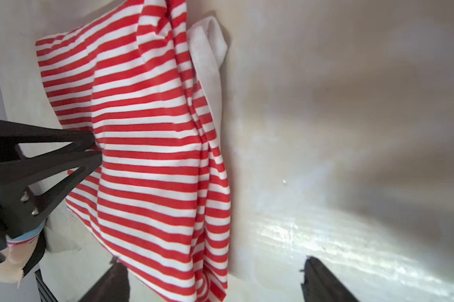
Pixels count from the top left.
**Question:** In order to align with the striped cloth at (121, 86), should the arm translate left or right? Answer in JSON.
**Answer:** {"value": "left"}

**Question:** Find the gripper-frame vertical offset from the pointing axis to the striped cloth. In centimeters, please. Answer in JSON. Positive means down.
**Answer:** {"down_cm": -4.1}

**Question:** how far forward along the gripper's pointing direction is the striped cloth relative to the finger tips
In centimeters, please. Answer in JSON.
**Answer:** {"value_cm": 10.8}

